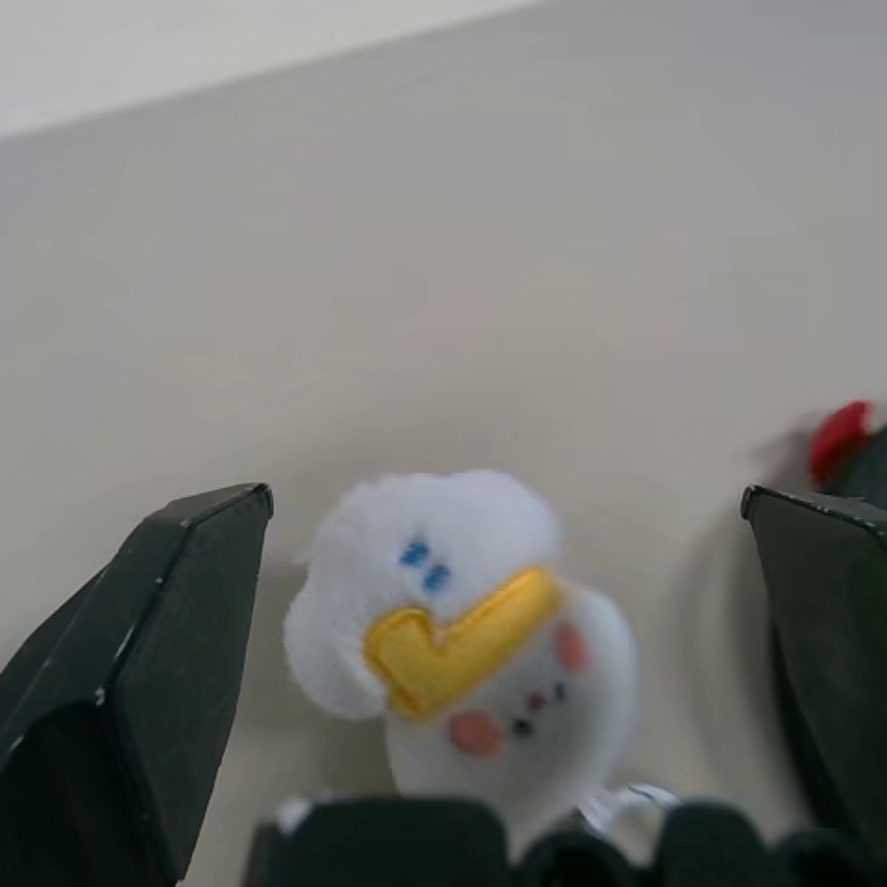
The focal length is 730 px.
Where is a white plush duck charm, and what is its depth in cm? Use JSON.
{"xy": [451, 638], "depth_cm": 12.1}
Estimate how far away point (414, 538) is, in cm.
12.7
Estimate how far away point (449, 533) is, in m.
0.127
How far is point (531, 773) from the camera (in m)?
0.119
